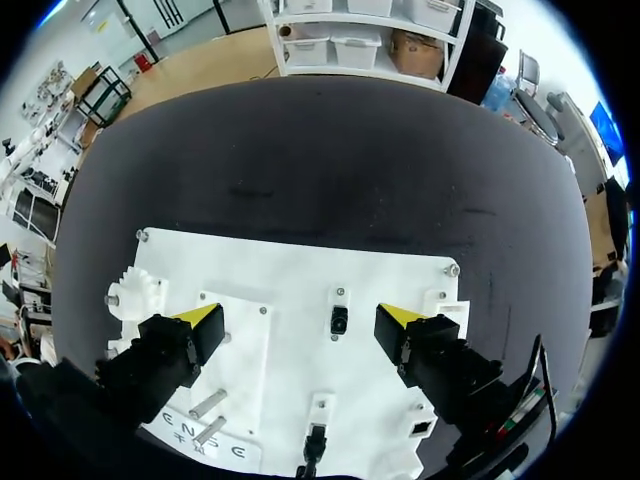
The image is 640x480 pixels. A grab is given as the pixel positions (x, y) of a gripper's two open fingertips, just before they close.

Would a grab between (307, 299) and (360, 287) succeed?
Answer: No

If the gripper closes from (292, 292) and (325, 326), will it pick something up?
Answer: No

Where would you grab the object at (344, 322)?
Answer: [[314, 317], [362, 318]]

